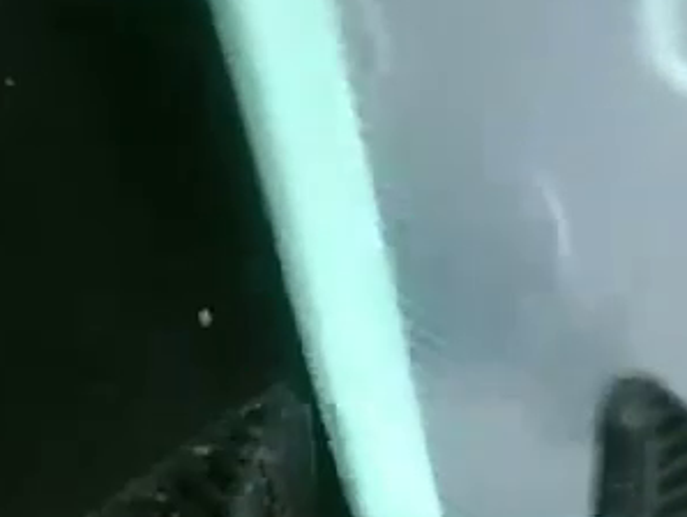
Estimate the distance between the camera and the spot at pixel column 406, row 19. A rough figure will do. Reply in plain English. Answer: From where the picture was taken, the spot at pixel column 406, row 19 is about 139 millimetres away.
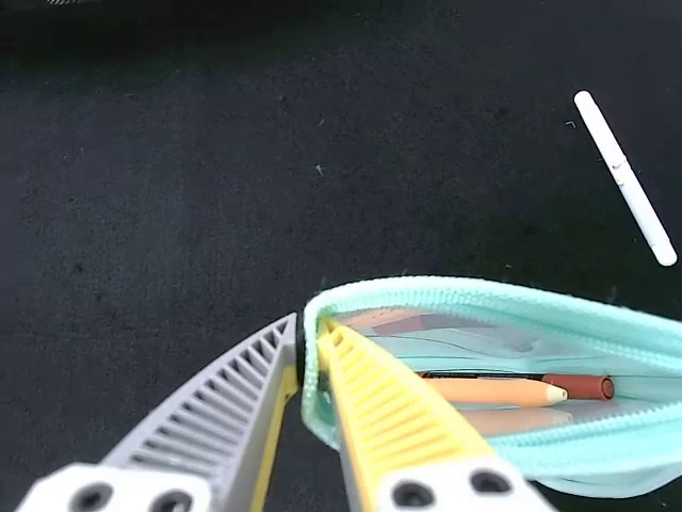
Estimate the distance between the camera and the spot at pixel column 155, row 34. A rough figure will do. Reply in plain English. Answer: From where the picture was taken, the spot at pixel column 155, row 34 is about 321 millimetres away.
